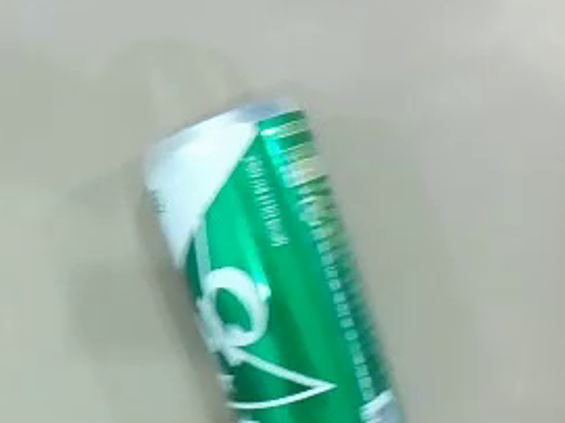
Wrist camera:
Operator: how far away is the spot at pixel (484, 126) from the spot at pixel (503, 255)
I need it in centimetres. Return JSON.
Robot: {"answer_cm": 5.1}
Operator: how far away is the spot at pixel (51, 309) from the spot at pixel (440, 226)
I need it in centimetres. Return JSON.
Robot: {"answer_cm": 14.5}
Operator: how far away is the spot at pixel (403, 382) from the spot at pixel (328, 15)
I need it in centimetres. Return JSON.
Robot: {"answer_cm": 13.8}
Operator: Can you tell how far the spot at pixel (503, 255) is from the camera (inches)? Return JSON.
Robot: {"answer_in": 11.4}
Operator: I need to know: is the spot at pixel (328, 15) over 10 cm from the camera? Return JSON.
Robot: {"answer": true}
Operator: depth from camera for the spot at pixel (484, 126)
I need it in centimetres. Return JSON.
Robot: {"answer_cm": 28.8}
